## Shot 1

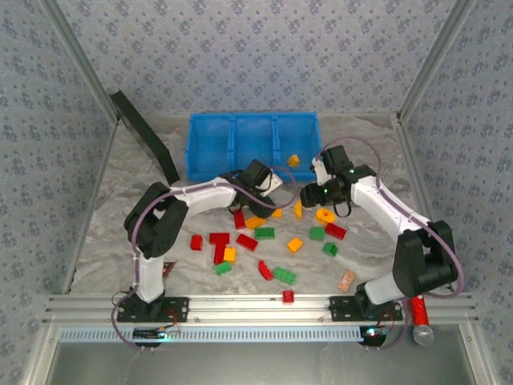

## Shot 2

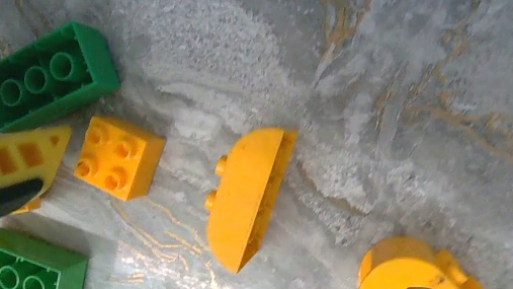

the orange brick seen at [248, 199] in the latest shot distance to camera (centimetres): 16.1
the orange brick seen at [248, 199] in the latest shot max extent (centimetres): 6.0
